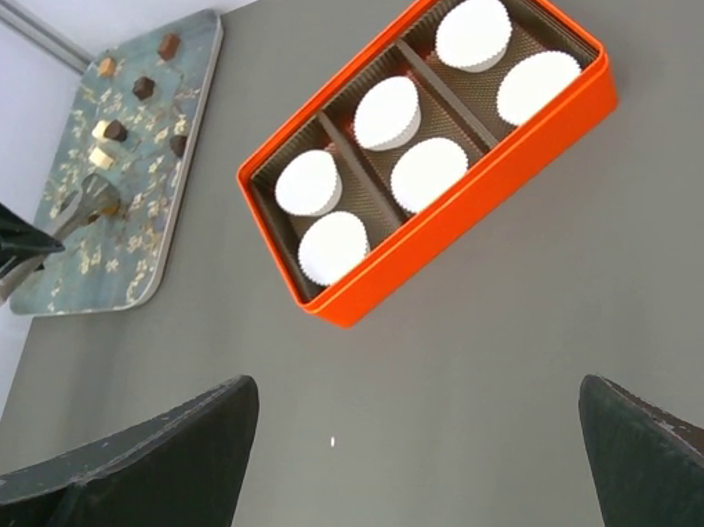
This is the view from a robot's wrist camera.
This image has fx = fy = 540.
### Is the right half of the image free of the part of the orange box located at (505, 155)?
no

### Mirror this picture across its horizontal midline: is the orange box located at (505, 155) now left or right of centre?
right

